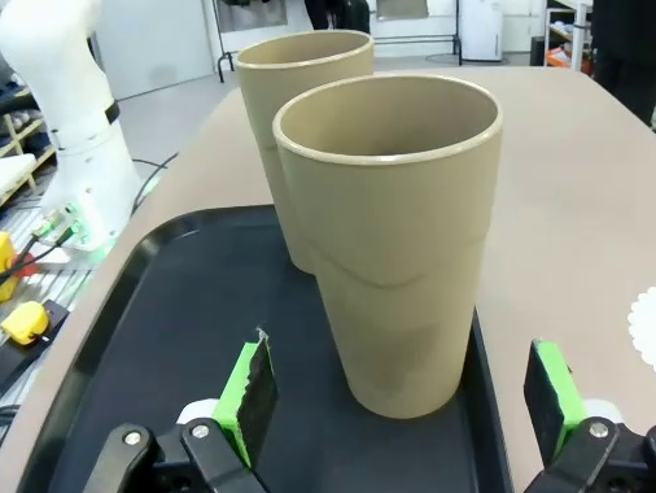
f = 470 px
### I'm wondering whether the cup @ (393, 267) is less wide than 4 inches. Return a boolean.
True

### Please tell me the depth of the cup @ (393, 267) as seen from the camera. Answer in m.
I'd say 0.162 meters.

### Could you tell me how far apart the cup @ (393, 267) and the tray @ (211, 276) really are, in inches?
The distance is about 8.8 inches.

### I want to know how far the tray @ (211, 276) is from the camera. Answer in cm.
Roughly 33.9 centimeters.

